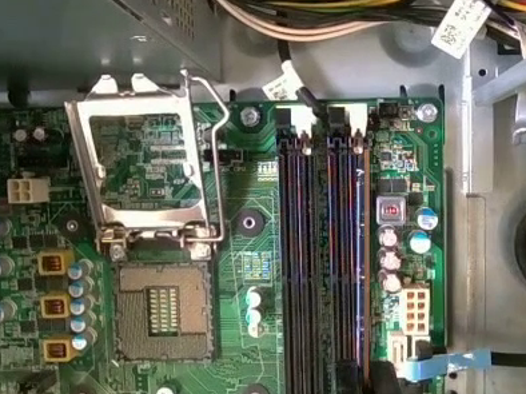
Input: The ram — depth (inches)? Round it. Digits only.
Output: 8
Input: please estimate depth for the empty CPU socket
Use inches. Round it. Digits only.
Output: 9
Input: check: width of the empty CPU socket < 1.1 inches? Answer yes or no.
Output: No.
